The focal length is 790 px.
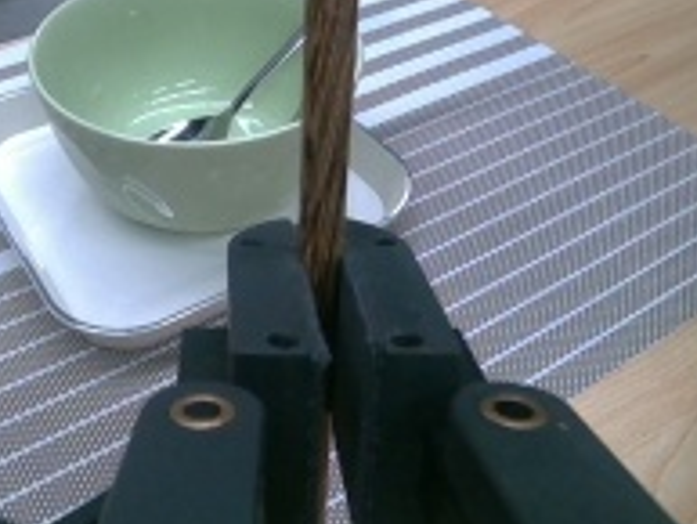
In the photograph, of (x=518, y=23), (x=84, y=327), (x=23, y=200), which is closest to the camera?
(x=84, y=327)

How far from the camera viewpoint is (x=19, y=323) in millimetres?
266

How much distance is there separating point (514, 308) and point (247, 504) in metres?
0.249

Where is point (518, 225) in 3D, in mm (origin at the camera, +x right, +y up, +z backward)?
(67, 15, -332)

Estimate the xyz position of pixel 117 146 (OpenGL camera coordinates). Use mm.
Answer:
(-74, 37, -241)

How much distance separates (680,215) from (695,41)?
0.492 ft

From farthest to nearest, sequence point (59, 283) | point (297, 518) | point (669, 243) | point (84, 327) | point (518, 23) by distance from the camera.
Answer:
point (518, 23) > point (669, 243) > point (59, 283) > point (84, 327) > point (297, 518)

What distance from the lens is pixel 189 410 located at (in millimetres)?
72

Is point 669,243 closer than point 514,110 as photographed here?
Yes

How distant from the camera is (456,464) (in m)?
0.073

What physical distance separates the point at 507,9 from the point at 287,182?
0.238m

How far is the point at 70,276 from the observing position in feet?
0.920

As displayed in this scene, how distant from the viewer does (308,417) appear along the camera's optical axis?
79 millimetres

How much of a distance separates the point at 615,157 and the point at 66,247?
0.244 metres

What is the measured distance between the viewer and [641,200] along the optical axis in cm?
35.2

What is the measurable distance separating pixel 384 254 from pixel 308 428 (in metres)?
0.028

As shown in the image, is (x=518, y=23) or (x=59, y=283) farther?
(x=518, y=23)

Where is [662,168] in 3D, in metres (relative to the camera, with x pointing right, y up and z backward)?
(0.137, 0.042, -0.369)

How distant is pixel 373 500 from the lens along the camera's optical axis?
82 millimetres

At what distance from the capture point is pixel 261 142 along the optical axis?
0.245 m

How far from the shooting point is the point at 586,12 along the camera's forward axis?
1.519 feet

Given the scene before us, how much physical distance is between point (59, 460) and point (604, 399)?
0.179 m

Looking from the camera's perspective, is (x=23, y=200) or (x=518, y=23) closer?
(x=23, y=200)
